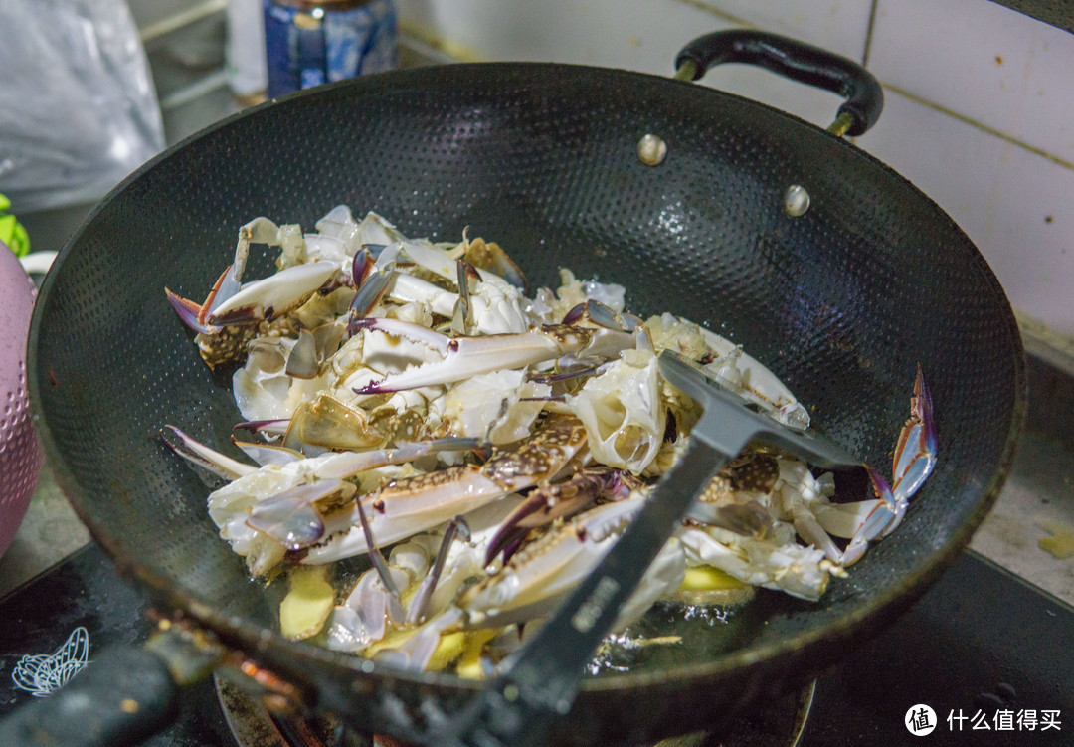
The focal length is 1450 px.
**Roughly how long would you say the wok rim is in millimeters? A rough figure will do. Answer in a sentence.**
The real-world length of the wok rim comes to approximately 269 mm.

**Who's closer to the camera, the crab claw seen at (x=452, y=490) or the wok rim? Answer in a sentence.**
Weighing the crab claw seen at (x=452, y=490) against the wok rim for camera distance, the nearer is the wok rim.

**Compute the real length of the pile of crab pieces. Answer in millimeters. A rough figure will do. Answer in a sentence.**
The real-world length of the pile of crab pieces comes to approximately 253 mm.

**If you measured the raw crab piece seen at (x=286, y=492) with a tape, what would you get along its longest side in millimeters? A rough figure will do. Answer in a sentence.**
The longest visible dimension of the raw crab piece seen at (x=286, y=492) is 94 mm.

